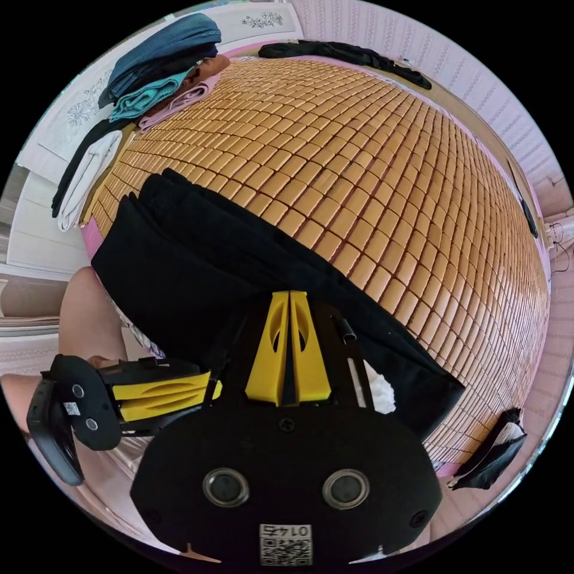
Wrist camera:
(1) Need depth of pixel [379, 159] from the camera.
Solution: 0.197 m
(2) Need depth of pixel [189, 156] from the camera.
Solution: 0.216 m
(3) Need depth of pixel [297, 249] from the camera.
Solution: 0.182 m
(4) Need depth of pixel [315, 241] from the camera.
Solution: 0.194 m
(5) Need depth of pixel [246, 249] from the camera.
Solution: 0.172 m
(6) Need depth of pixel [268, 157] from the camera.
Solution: 0.205 m
